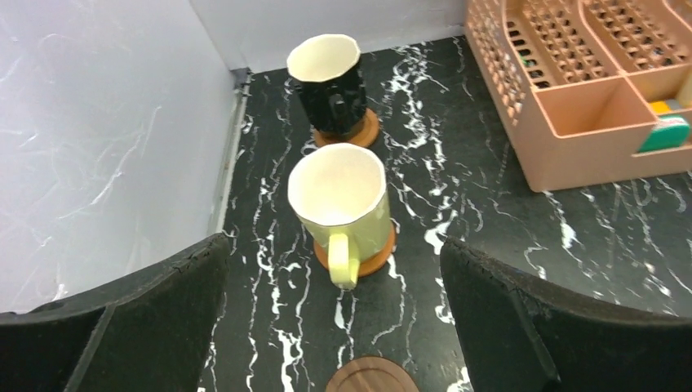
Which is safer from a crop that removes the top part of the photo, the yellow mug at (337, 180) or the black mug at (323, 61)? The yellow mug
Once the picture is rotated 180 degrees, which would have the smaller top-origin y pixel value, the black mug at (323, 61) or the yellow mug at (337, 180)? The yellow mug
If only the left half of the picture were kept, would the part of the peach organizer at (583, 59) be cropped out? Yes
